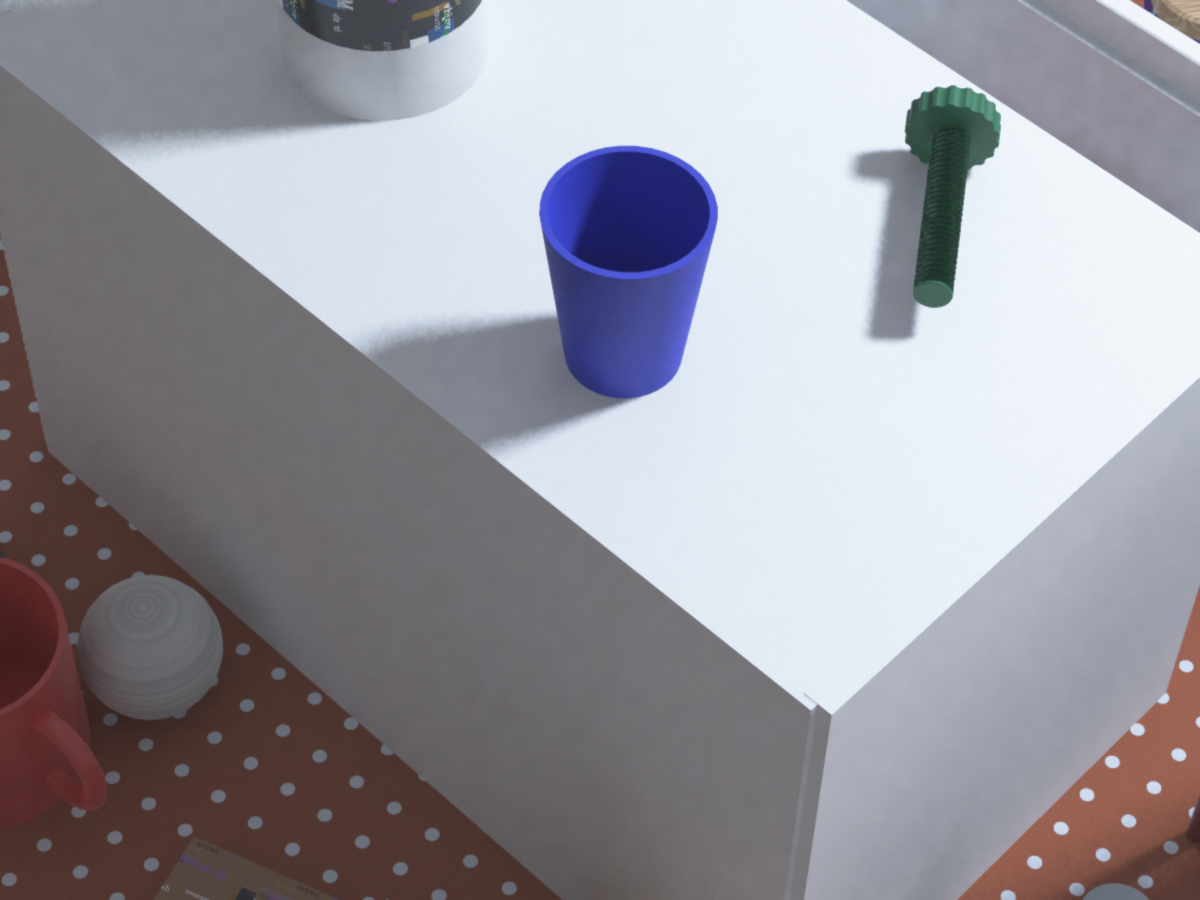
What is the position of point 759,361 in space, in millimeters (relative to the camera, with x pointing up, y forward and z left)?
(34, 1134, -62)

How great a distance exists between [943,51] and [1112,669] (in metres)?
0.43

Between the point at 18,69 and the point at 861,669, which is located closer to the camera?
the point at 861,669

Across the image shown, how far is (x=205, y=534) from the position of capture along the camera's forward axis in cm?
137.6

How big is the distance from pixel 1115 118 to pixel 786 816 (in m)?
0.55

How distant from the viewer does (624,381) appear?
1111 mm

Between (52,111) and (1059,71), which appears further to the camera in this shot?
(1059,71)

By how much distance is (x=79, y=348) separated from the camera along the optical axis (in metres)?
1.35

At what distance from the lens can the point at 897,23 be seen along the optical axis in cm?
159.6

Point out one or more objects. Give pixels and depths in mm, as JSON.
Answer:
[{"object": "ball", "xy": [149, 647], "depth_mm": 1326}, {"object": "cup", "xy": [628, 234], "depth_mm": 1118}]

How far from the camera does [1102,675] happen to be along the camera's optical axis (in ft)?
4.22

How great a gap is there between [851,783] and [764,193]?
0.25 meters

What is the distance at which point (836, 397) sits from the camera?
1.12m

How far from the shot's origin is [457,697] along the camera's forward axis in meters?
1.27

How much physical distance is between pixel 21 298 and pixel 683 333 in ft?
1.32

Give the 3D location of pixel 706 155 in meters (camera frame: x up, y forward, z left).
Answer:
(0.120, 1.199, -0.044)

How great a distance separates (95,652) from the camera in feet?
4.37

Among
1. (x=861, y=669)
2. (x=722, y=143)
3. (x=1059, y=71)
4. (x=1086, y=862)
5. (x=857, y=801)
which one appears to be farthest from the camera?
(x=1059, y=71)
